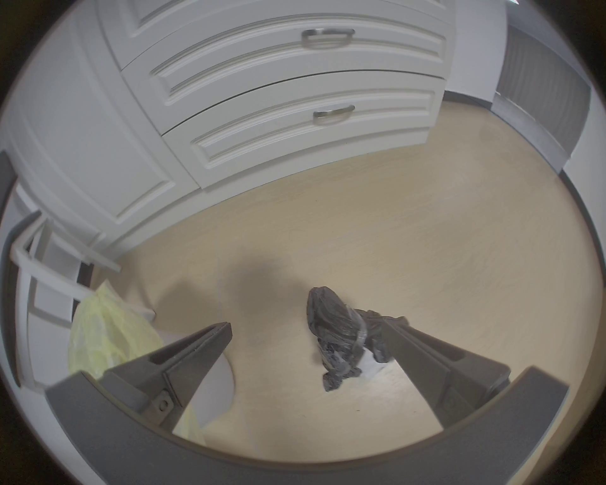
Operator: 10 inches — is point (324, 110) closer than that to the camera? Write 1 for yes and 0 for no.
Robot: 0
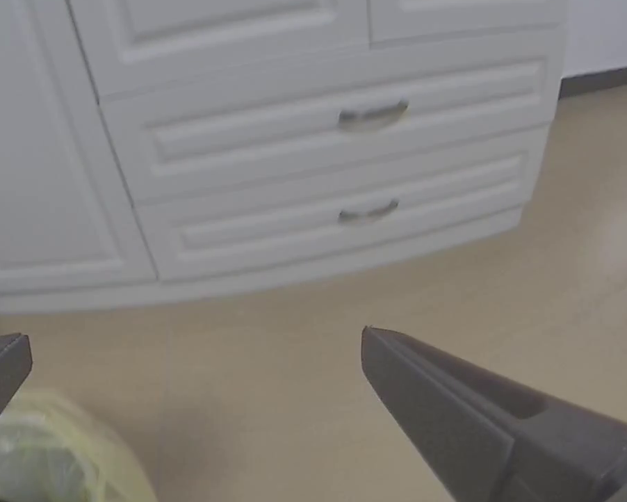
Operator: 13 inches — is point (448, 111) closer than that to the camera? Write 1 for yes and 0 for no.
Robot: 0
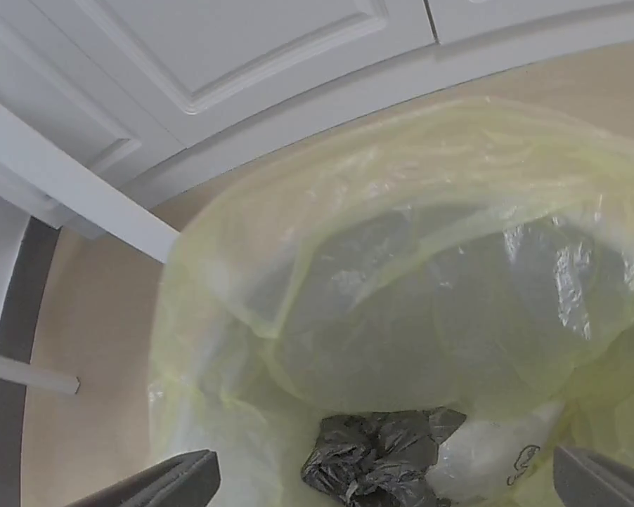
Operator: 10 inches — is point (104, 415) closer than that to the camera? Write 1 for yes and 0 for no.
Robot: 0
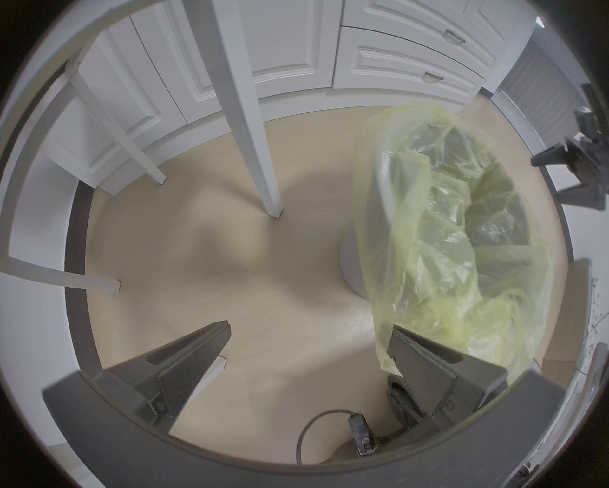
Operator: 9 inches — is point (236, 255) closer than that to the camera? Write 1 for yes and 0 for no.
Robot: 0
